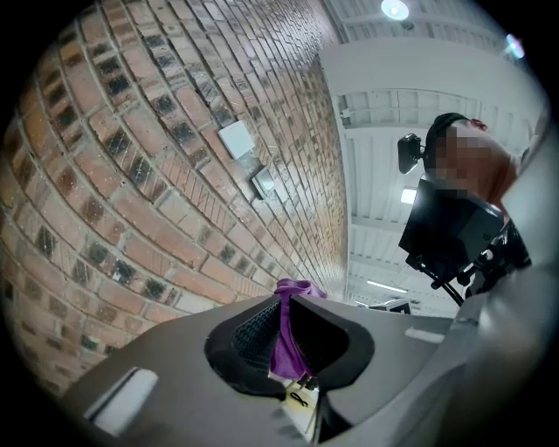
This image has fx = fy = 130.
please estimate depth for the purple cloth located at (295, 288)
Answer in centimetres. 18.4 cm
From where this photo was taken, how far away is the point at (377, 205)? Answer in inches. 67.2 in
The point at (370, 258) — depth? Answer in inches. 103.7 in
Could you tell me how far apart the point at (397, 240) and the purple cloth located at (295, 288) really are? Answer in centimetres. 262.4 cm
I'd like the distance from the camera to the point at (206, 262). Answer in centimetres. 32.2 cm
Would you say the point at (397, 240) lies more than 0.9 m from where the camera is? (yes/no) yes
